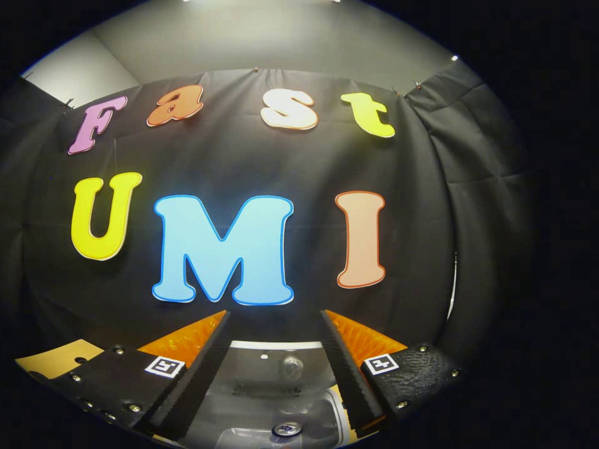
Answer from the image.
Any idea how far the point at <444, 231> is from the point at <178, 221>? (Unit: inches)
Answer: Straight line: 30.6 inches.
How far does the point at <168, 350> sit from the point at <336, 123>? (Unit: inches)
Answer: Best guess: 26.9 inches.
what depth is the point at <444, 231> at
(Unit: inches)
Answer: Looks like 21.1 inches.
At what distance from the camera does the point at <336, 123> appear? (Unit: inches)
Answer: It's 21.7 inches away.
How far is the point at <271, 202> from the point at <339, 160>? (Unit: inches)
Answer: The distance is about 9.4 inches.
What's the distance to the point at <339, 160> from the camera position? (Unit: inches)
Answer: It's about 20.5 inches away.
